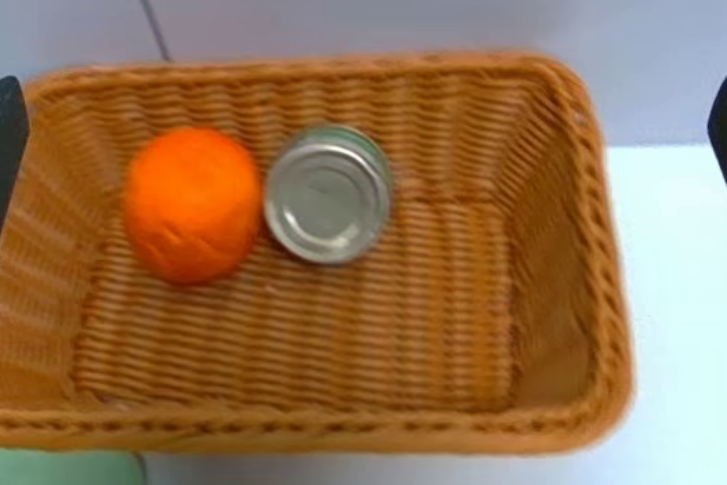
> Splitting the image down the middle and listing items per half, on which half's list, right or left, does the fruit near <191, 202> appear?
left
> After the can near <326, 191> and the fruit near <191, 202> trade places, the can near <326, 191> ends up on which side of where it started in the image, right or left?
left
